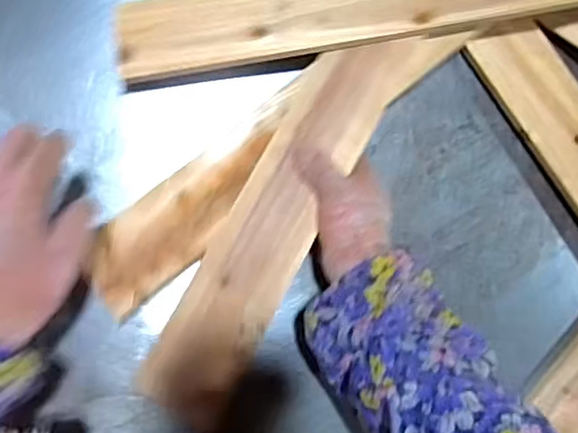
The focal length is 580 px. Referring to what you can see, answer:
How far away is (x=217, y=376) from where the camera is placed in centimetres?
51.0

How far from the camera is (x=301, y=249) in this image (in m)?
0.522

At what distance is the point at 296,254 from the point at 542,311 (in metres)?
0.283

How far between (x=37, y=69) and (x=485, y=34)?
45.2 centimetres

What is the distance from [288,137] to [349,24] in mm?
123

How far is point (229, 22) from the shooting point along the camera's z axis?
0.525 meters

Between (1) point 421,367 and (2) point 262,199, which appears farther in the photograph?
(2) point 262,199

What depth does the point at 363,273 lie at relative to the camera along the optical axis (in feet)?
1.557

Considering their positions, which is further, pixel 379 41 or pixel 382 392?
pixel 379 41

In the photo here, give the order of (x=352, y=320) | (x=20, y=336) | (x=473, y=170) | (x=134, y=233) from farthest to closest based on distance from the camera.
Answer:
(x=473, y=170) → (x=134, y=233) → (x=352, y=320) → (x=20, y=336)

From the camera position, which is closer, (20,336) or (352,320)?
(20,336)

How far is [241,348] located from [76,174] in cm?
22.6

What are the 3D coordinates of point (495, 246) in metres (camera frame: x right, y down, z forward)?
(0.214, 0.029, 0.620)

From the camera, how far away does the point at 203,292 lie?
519 millimetres

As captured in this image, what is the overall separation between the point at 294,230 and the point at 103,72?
0.243 m

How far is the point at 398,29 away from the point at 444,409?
12.92 inches

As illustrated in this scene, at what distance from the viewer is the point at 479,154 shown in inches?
24.22

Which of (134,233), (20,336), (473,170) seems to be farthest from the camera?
(473,170)

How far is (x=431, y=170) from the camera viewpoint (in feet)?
2.000

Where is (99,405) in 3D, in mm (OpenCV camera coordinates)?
(-175, 171, 562)

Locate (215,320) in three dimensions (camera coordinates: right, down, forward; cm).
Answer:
(-6.3, 8.7, 51.5)

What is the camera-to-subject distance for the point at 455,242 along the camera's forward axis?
613 millimetres

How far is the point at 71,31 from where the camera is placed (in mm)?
555
